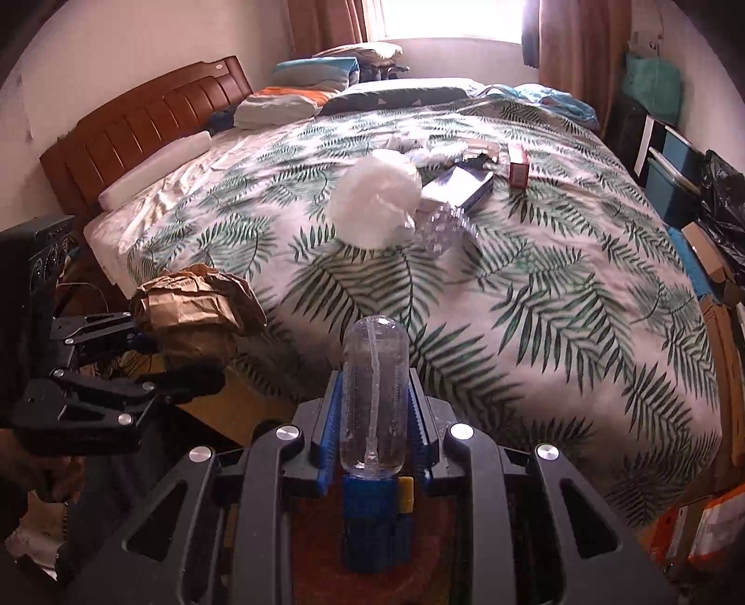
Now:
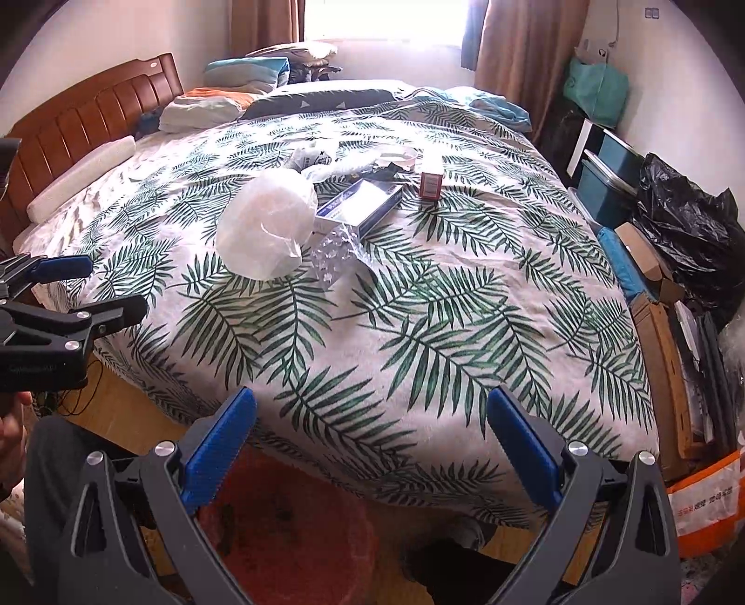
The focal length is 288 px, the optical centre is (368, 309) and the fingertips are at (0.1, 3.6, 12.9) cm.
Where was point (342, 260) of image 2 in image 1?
[452, 232]
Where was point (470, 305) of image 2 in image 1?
[563, 278]
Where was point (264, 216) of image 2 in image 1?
[377, 190]
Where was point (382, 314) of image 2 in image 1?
[488, 281]
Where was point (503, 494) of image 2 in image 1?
[589, 456]
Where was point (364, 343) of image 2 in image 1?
[475, 304]
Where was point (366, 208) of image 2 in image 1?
[465, 191]
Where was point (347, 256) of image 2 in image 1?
[457, 229]
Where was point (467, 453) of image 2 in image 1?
[567, 409]
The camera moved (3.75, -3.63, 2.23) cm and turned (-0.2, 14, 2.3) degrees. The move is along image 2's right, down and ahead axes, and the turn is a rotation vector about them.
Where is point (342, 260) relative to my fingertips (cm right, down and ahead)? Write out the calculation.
Match in image 1: (452, 232)
Lens distortion: too large to triangulate
Depth by eye ≈ 27.4 cm
Right of the camera = (x - centre x) * depth / focal length = (342 - 368) * 27.4 / 288 = -2.5 cm
Down from the camera = (y - centre y) * depth / focal length = (260 - 309) * 27.4 / 288 = -4.7 cm
Offset = (right, down, depth) - fingertips = (-2.5, -4.7, 27.4) - (0.1, 3.6, 12.9) = (-2.6, -8.3, 14.5) cm
Between the fingers? no
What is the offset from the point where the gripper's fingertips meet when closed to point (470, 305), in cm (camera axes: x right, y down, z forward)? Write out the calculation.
Match in image 1: (563, 278)
Lens distortion: too large to triangulate
Depth by eye ≈ 27.0 cm
Right of the camera ≈ 10.0 cm
Down from the camera ≈ -0.3 cm
Offset = (right, down, depth) - fingertips = (10.0, -0.3, 27.0) - (0.1, 3.6, 12.9) = (9.9, -3.9, 14.1) cm
Between the fingers? no
